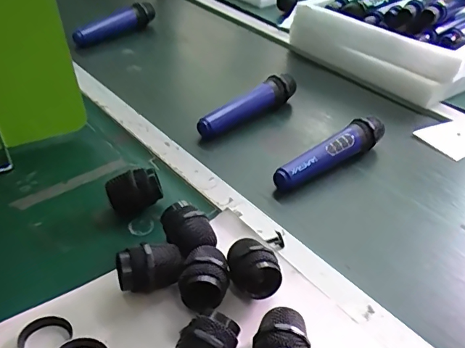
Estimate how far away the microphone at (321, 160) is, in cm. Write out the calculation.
Edges: (276, 189), (381, 122)
Physical size across the view ≈ 17.5 cm
Apparent size = √((381 - 276)² + (189 - 122)²) = 125 px
Focal length ≈ 450 px
Distance from the camera = focal length · physical size / apparent size = 450 · 17.5 / 125 = 63.0 cm
